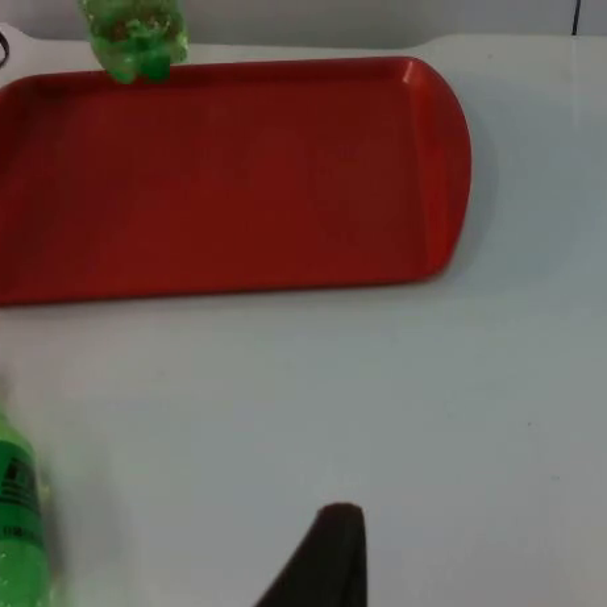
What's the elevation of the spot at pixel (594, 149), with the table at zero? about 0 millimeters
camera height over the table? about 389 millimeters
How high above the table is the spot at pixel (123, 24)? about 114 millimeters
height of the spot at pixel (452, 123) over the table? about 17 millimeters
